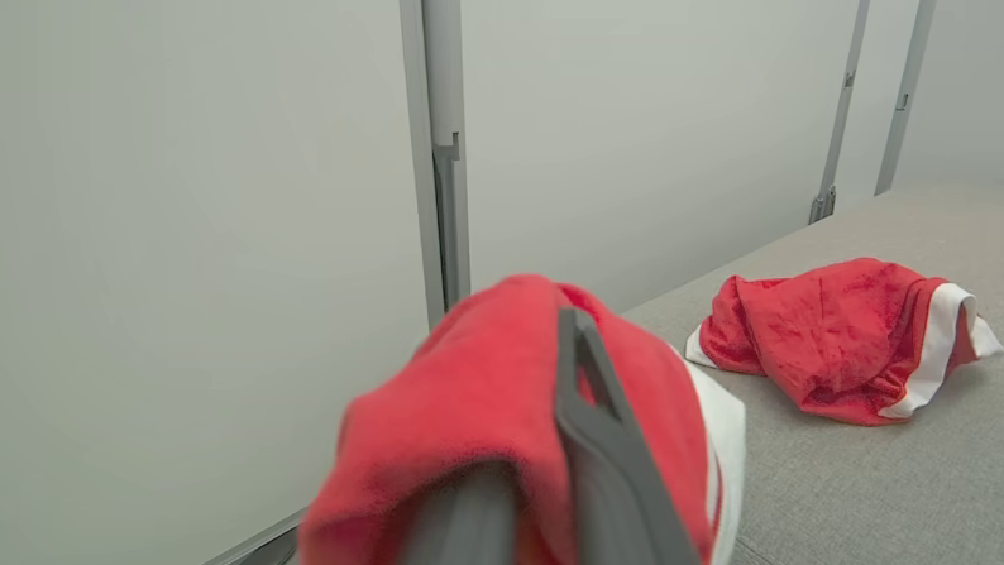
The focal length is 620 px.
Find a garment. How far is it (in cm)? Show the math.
Pixel: (860, 331)
Opposite edges: (717, 294), (951, 370)
Apparent span = sqrt((951 - 717)^2 + (370 - 294)^2) = 246 px
Real span: about 18.5 cm
Distance = focal length * real span / apparent span = 620 * 18.5 / 246 = 46.6 cm
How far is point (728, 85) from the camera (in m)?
1.07
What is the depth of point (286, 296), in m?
0.65
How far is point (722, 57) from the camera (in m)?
1.03
